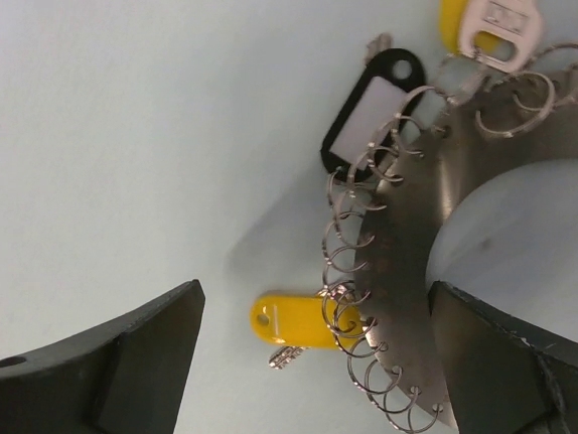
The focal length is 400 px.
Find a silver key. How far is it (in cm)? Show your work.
Location: (514, 20)
Edges: (459, 36), (541, 36)
Apparent span = 541 - 459 = 82 px
Physical span ≈ 2.5 cm
Distance = focal length * physical span / apparent span = 400 * 2.5 / 82 = 12.2 cm
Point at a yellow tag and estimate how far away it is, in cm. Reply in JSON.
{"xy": [449, 17], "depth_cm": 12.7}
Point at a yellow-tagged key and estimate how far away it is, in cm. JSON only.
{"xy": [284, 319], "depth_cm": 16.5}
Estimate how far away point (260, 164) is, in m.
0.155
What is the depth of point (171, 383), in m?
0.118
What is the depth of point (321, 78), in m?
0.141
